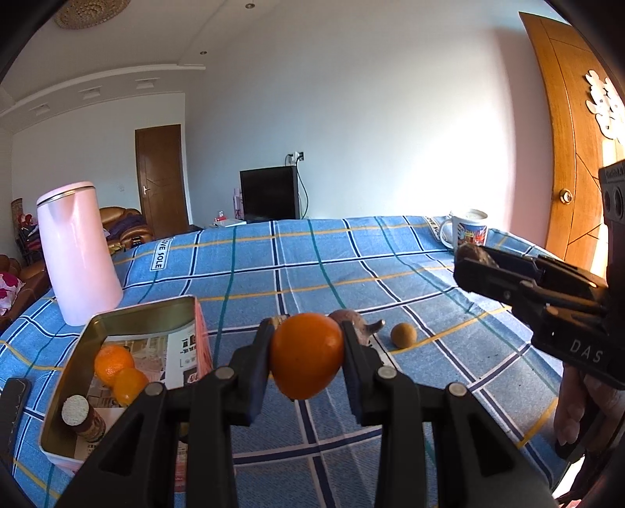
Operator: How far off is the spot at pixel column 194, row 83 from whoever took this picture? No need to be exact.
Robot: approximately 2.7 metres
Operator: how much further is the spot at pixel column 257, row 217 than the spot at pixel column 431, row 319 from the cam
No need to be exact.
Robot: approximately 1.8 metres
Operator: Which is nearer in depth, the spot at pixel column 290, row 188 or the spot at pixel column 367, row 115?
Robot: the spot at pixel column 367, row 115
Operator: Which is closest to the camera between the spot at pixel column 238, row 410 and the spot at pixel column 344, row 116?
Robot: the spot at pixel column 238, row 410
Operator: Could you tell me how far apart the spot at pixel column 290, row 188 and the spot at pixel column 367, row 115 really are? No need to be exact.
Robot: approximately 0.7 metres
